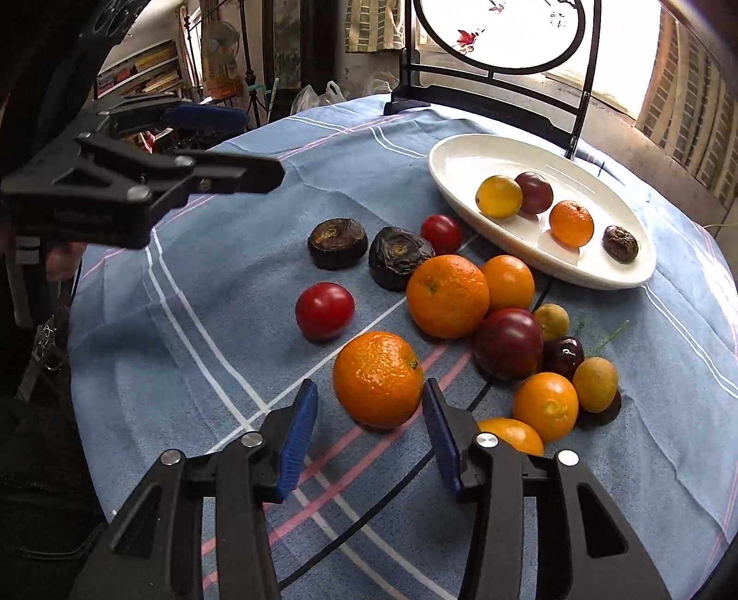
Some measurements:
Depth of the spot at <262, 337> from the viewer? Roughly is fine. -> 16 centimetres
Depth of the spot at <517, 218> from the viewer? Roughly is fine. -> 22 centimetres
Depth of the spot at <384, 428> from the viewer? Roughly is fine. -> 12 centimetres
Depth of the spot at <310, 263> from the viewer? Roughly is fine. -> 19 centimetres
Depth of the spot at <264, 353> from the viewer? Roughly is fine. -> 15 centimetres
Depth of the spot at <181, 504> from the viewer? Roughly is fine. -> 5 centimetres
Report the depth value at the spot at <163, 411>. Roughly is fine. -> 12 centimetres
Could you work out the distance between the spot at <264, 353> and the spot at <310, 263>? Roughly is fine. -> 7 centimetres
